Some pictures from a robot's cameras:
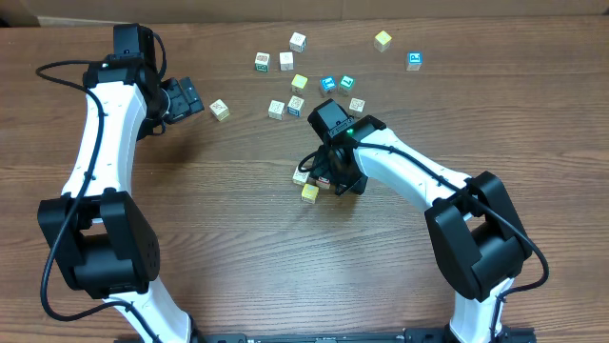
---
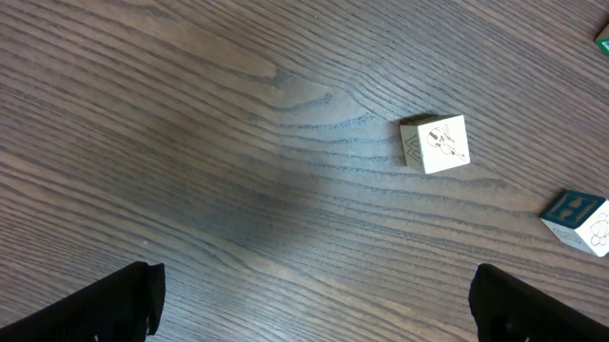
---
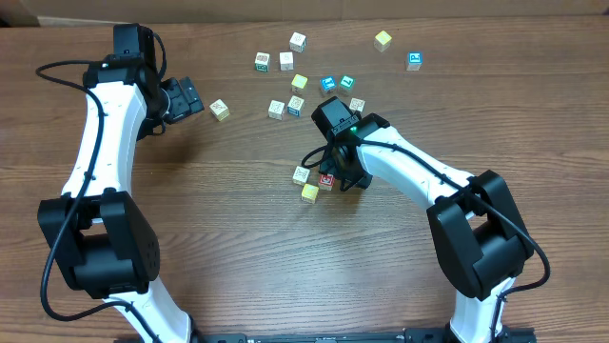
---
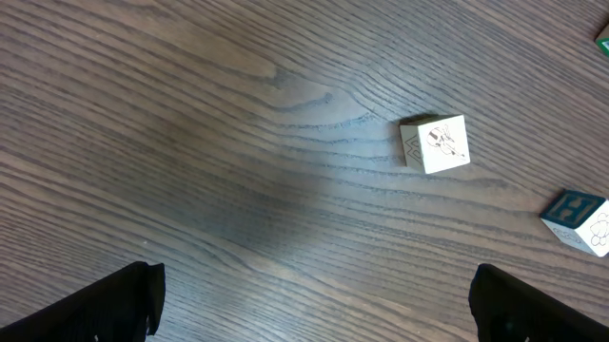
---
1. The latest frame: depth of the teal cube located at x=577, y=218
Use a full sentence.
The teal cube located at x=577, y=218 is at a depth of 21.4 centimeters.
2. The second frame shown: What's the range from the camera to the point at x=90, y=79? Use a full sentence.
Seen from the camera, the point at x=90, y=79 lies at a depth of 19.2 centimeters.
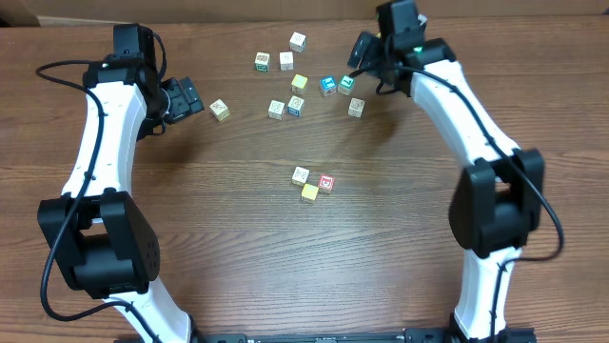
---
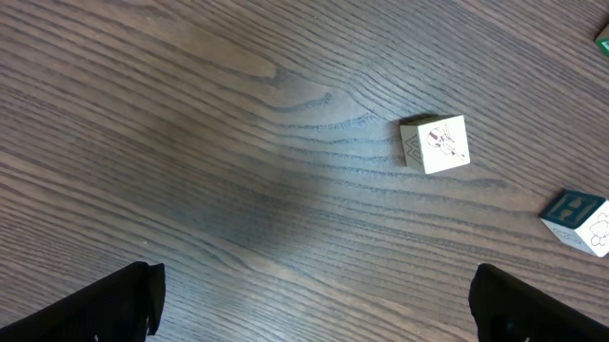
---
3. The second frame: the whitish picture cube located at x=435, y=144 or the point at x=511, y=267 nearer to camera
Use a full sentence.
Comparing the whitish picture cube located at x=435, y=144 with the point at x=511, y=267, the nearer to the camera is the whitish picture cube located at x=435, y=144.
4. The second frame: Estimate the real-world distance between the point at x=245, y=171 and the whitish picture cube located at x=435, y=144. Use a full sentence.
A string stretched from the point at x=245, y=171 to the whitish picture cube located at x=435, y=144 would measure 12.3 centimeters.
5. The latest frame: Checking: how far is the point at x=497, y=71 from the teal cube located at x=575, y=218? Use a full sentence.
The distance from the point at x=497, y=71 to the teal cube located at x=575, y=218 is 11.7 centimeters.
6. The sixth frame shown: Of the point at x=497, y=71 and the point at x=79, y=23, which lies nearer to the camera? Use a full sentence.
Of the point at x=497, y=71 and the point at x=79, y=23, the camera is closer to the point at x=79, y=23.
